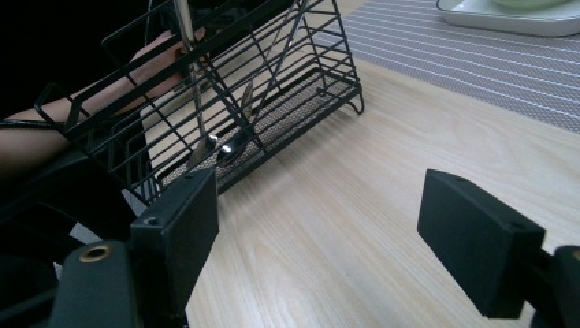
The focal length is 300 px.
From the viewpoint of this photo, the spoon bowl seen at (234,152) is ten inches away.
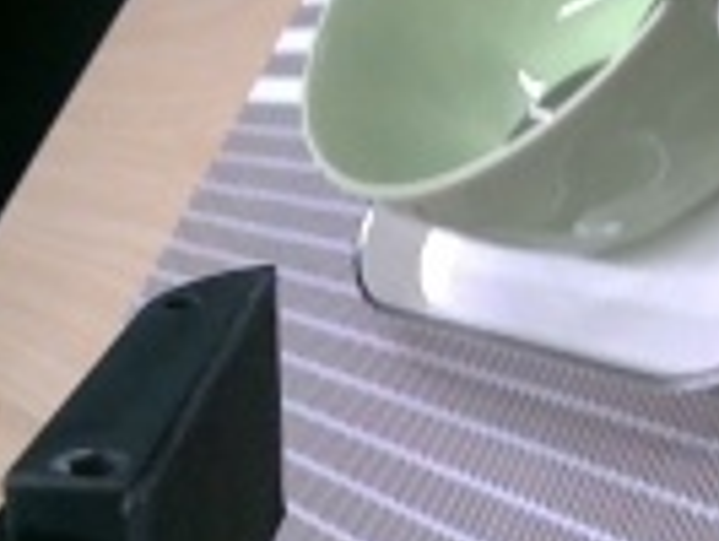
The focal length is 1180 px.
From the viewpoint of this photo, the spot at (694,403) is nine inches away.
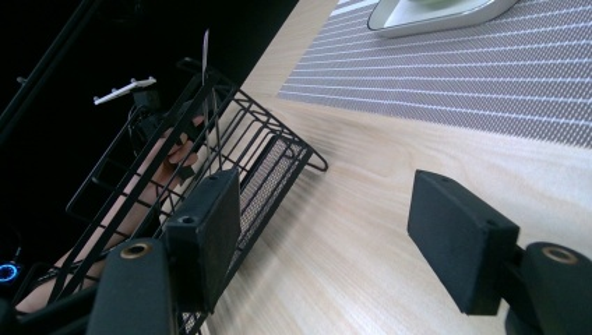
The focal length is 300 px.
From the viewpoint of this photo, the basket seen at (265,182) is thirteen inches away.
